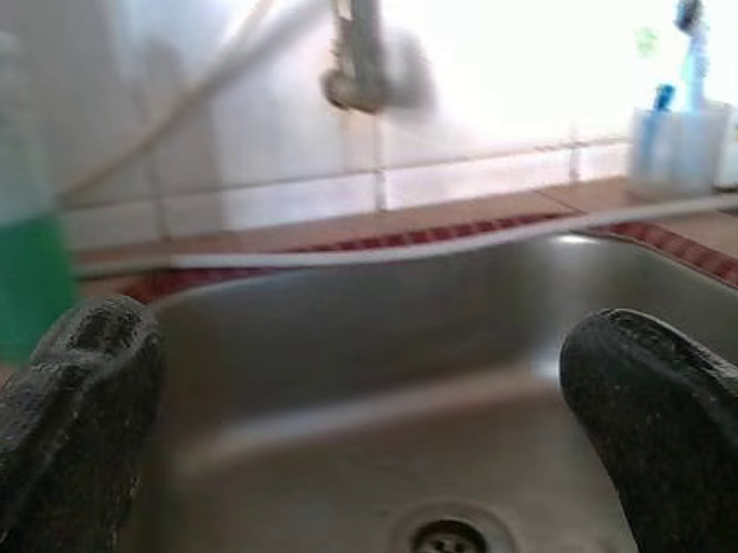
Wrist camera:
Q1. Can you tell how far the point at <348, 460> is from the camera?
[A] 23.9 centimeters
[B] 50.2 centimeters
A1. [B]

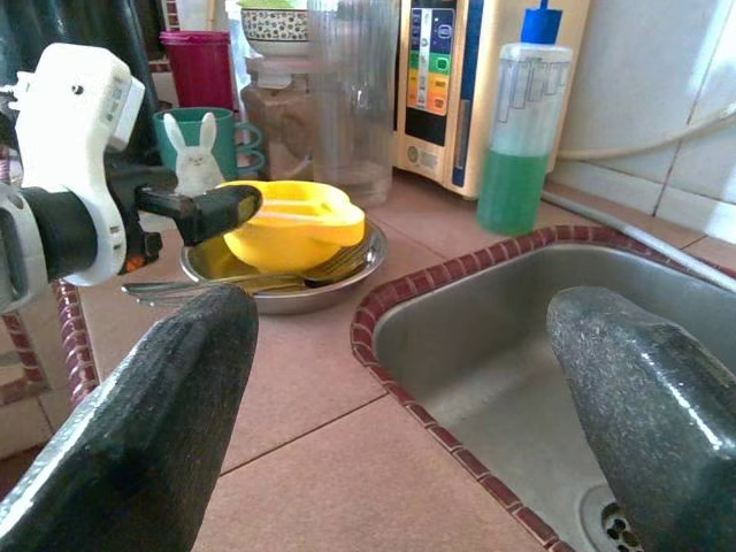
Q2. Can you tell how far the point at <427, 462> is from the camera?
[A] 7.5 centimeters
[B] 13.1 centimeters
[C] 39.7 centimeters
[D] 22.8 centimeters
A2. [D]

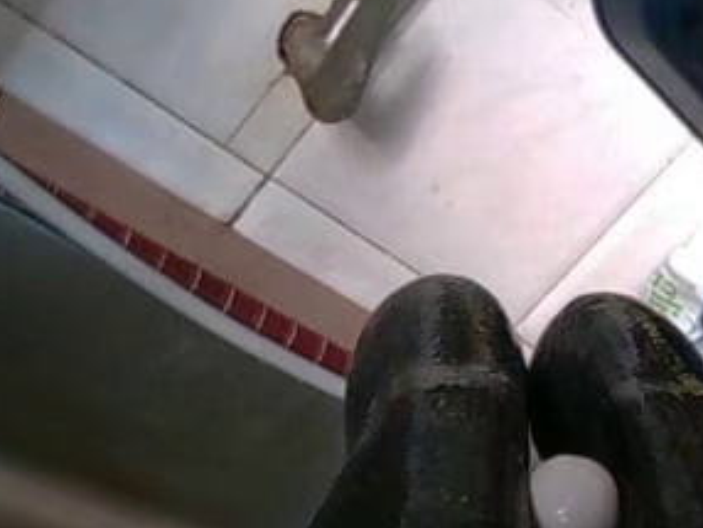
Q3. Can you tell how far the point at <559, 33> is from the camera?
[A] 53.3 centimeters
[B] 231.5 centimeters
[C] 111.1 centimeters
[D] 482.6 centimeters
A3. [A]

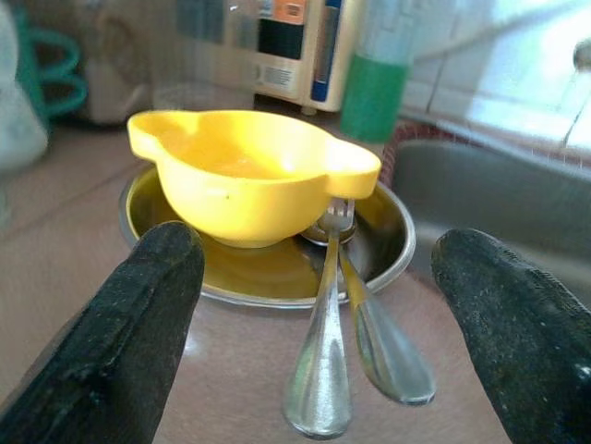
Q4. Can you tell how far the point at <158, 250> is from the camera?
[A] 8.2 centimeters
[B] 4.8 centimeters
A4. [A]

